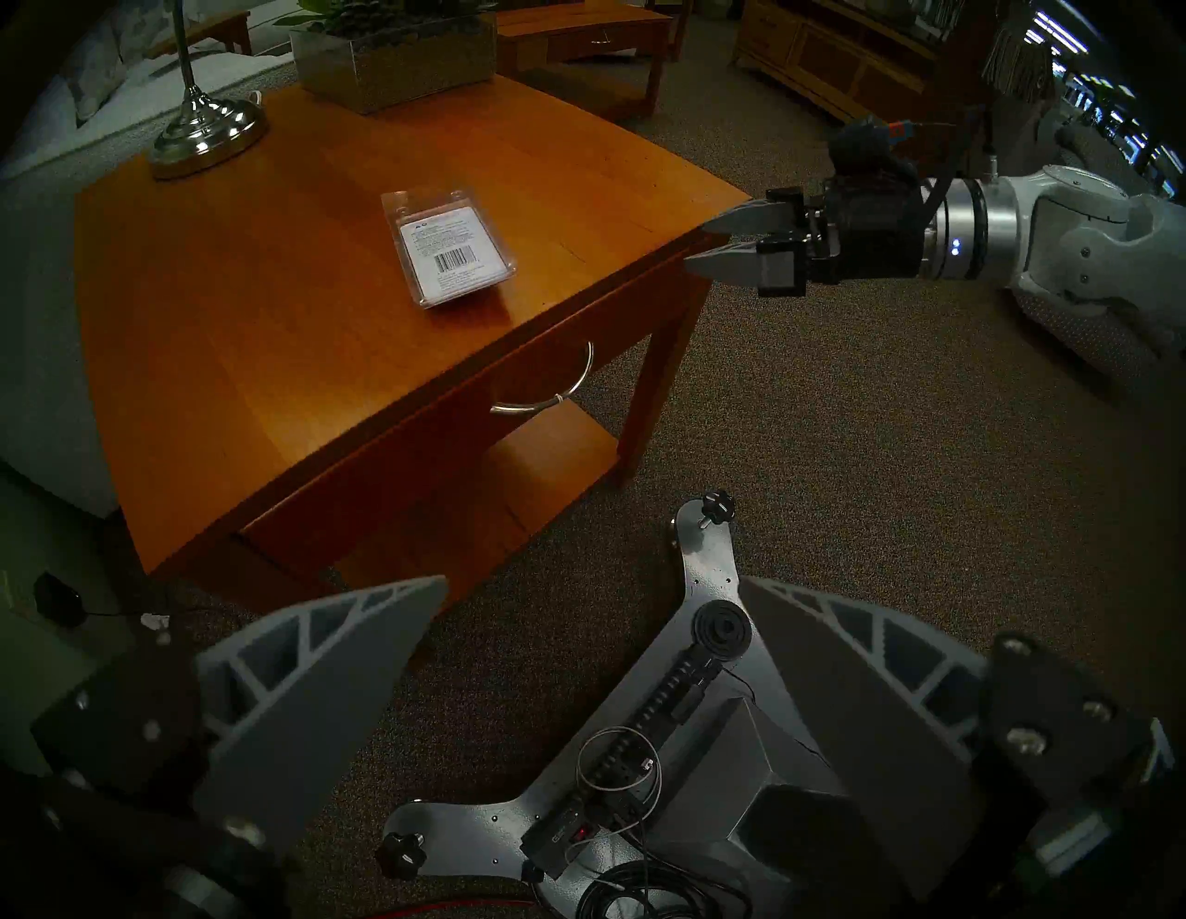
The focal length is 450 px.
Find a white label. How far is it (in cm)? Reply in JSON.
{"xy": [455, 256], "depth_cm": 29.7}
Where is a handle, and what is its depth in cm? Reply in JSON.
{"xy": [500, 406], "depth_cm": 34.0}
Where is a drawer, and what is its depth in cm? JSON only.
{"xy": [315, 528], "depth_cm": 27.1}
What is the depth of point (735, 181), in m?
1.668
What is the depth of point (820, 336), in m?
1.253
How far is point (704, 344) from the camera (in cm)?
117.3
